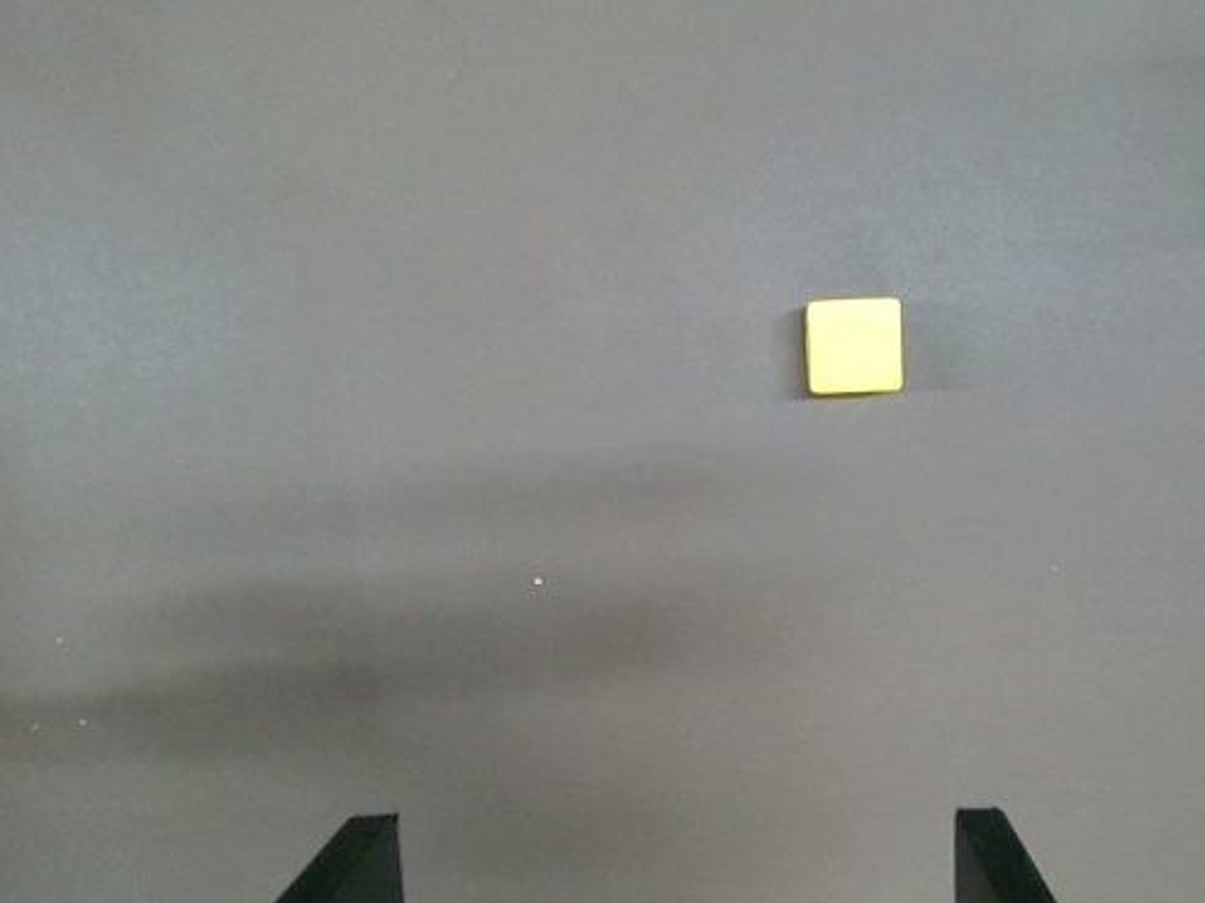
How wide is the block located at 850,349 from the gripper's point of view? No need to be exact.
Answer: I'd estimate 0.05 m.
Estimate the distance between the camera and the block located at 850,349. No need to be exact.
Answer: It's 0.50 m away.
